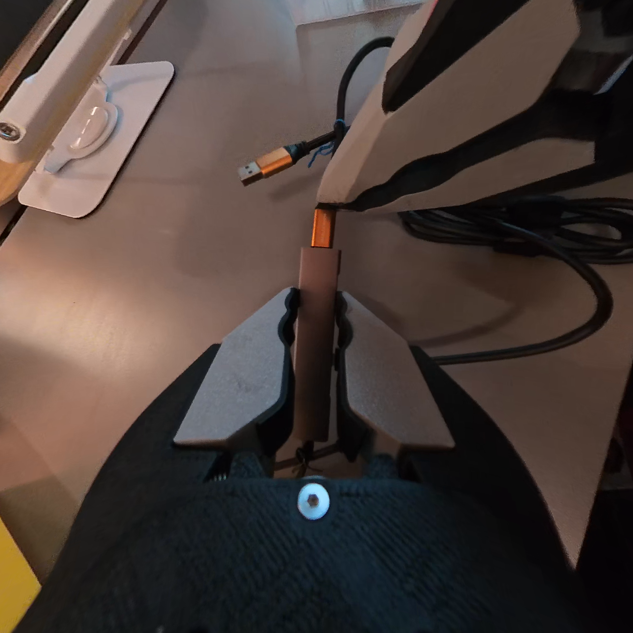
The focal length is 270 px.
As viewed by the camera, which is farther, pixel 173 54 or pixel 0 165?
pixel 173 54

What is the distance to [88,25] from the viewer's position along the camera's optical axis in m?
0.207

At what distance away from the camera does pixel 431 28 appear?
0.060 metres

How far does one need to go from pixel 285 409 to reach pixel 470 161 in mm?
105

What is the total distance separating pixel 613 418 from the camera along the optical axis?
12.6cm

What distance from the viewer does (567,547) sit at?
0.387ft

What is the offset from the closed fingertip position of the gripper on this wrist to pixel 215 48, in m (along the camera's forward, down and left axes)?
(0.162, -0.302, 0.120)

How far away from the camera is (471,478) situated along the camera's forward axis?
0.057 metres

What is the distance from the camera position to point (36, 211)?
32.7cm

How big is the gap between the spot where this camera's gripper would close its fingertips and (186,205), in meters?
0.184

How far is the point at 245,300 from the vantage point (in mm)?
205

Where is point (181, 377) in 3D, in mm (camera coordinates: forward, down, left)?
(81, 19, 41)

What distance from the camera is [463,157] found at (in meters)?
0.096

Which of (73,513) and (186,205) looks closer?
(73,513)

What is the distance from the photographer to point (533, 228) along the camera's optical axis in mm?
143

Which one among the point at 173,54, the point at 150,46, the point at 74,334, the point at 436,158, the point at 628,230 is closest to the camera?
the point at 436,158

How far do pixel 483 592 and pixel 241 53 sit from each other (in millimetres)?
436

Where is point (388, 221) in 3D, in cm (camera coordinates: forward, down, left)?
(18.9, -6.8, -5.1)

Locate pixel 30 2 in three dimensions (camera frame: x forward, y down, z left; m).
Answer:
(0.199, -0.235, 0.214)

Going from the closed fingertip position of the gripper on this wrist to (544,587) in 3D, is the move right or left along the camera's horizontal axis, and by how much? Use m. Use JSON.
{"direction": "right", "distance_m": 0.036}

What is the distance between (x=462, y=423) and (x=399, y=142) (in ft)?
0.291

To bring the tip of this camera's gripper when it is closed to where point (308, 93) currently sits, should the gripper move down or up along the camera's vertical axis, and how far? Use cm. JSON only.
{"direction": "up", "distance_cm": 19.4}

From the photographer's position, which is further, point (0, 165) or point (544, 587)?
point (0, 165)

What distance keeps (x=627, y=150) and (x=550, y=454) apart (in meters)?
0.128

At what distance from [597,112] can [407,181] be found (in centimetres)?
5.6

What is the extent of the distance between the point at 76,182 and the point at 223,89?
0.662 feet

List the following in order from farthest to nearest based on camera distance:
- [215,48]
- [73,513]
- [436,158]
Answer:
[215,48] > [73,513] > [436,158]
